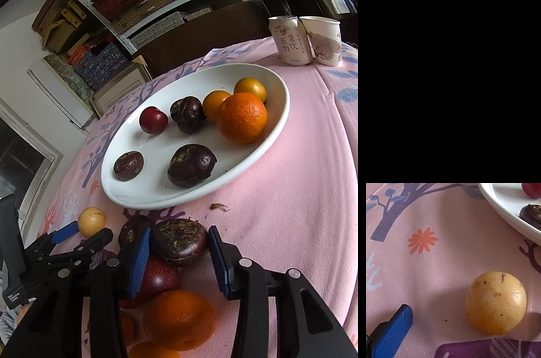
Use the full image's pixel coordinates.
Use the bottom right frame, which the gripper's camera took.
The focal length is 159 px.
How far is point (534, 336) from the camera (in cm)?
10.2
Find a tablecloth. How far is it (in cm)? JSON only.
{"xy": [433, 201], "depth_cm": 19.5}
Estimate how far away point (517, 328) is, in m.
0.106
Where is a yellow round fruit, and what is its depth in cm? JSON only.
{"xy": [496, 303], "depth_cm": 9.0}
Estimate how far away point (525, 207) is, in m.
0.140
